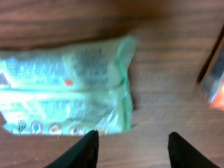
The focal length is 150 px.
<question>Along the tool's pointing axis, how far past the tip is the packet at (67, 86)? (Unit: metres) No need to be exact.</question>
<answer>0.03</answer>
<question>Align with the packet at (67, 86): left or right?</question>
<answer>left</answer>
